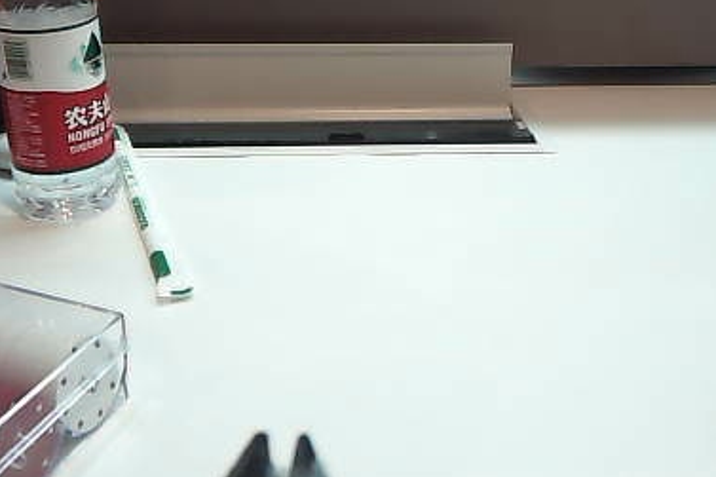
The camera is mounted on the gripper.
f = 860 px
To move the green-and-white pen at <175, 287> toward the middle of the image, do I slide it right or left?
right
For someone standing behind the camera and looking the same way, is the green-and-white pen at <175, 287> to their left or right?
left
